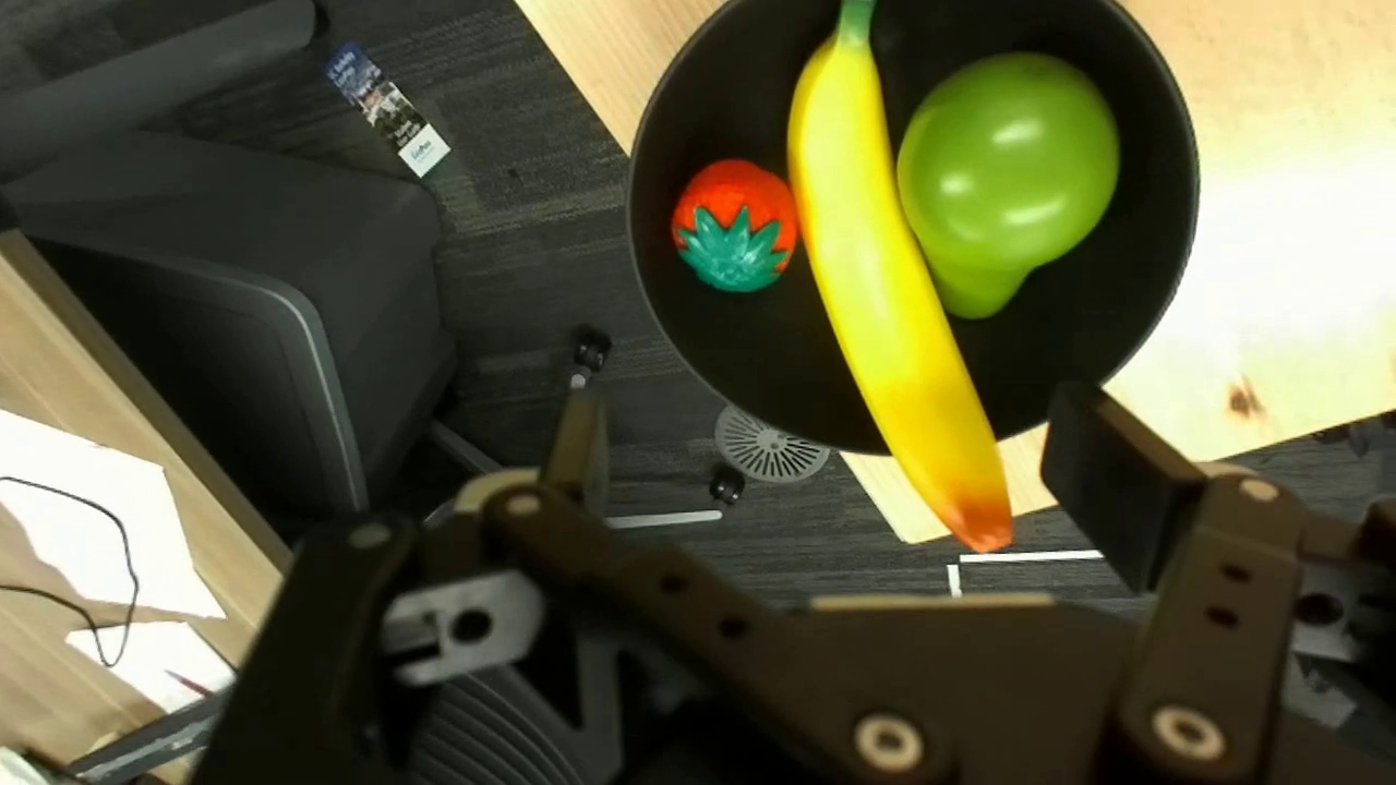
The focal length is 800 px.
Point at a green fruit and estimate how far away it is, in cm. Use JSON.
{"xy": [1010, 145], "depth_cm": 22.8}
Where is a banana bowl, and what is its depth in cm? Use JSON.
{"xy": [754, 341], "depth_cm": 31.4}
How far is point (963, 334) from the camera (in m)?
0.306
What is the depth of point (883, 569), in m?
1.689
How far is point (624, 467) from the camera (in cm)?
164.1
